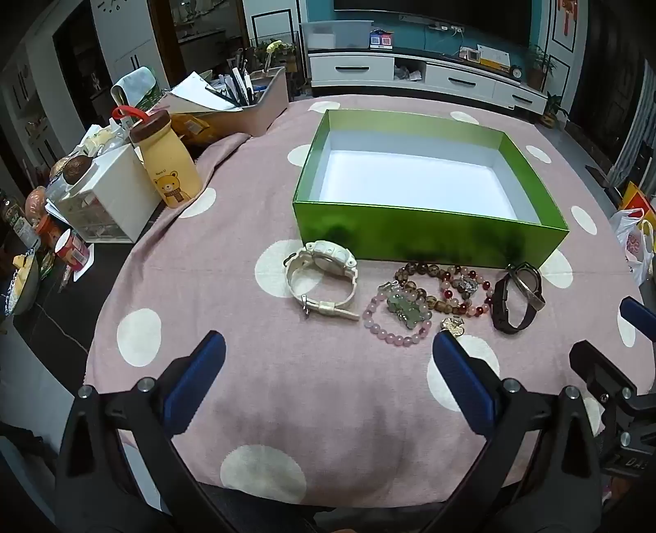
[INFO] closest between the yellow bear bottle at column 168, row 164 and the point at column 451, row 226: The point at column 451, row 226
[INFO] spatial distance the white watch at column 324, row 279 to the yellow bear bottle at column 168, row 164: 261 mm
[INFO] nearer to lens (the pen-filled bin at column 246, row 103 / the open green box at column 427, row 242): The open green box
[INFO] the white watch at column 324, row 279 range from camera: 241 mm
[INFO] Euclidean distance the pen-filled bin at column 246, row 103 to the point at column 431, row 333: 481 mm
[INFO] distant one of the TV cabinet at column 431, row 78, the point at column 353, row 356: The TV cabinet at column 431, row 78
